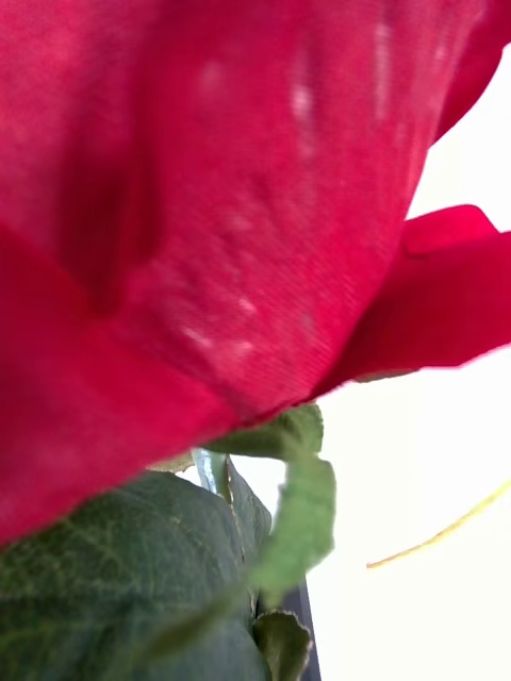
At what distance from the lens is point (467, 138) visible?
0.465 feet

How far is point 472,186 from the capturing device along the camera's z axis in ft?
0.48

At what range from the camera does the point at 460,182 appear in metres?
0.15
